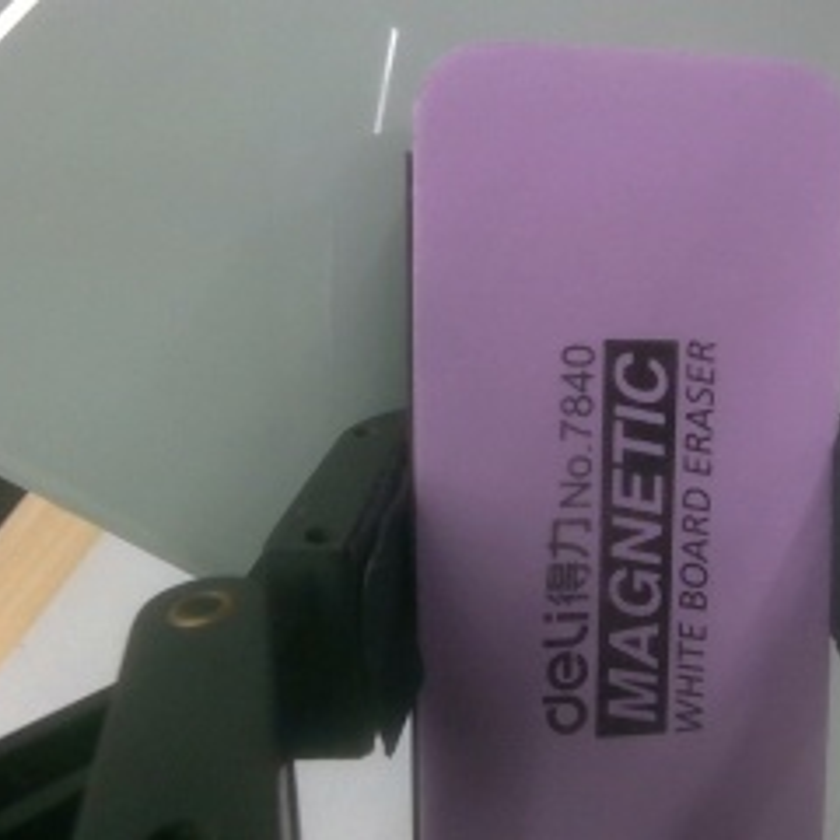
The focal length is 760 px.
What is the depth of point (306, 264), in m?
0.100
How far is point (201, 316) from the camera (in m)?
0.093
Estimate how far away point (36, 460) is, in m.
0.082
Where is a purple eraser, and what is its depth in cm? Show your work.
Position in the image: (635, 173)
Opposite edges: (414, 442), (831, 442)
Apparent size = 831 - 414 = 417 px
Real size ≈ 4.4 cm
Depth = focal length × real size / apparent size = 760 × 4.4 / 417 = 8.0 cm
